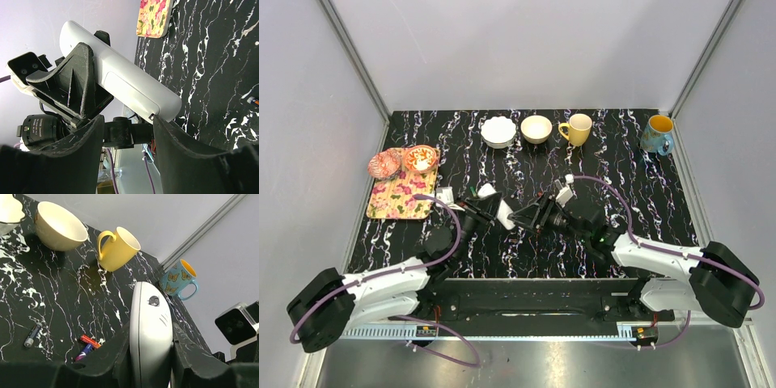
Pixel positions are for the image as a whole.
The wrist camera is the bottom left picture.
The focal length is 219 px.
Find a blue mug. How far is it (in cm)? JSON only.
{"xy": [178, 281], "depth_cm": 75.4}
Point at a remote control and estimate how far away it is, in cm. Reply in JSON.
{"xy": [149, 314], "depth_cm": 9.5}
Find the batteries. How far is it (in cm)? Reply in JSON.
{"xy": [87, 341], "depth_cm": 38.3}
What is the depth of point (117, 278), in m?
0.613
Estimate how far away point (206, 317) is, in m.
0.850
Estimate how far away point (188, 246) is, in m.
0.944
